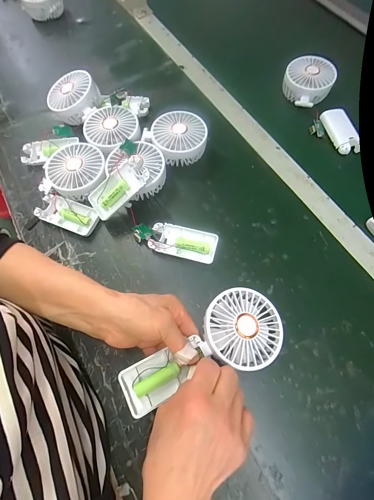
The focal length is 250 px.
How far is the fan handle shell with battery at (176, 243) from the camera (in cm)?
35.6
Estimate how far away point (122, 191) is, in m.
0.335
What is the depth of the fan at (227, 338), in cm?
26.5
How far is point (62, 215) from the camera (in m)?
0.365
